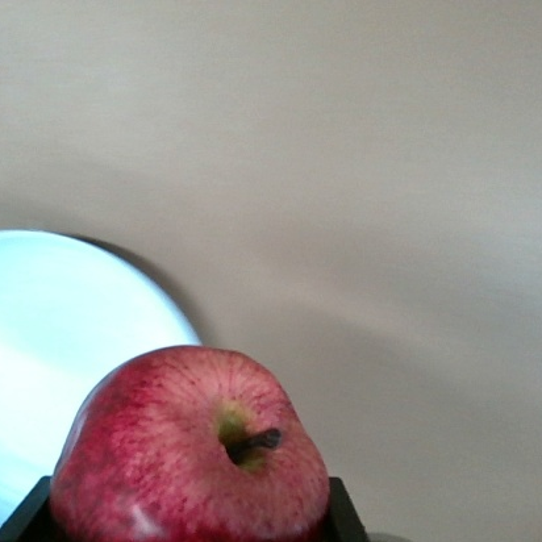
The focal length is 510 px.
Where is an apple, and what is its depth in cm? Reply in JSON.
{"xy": [190, 490], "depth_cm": 10.9}
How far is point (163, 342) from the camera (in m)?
0.300
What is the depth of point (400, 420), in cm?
31.4
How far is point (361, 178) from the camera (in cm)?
27.7
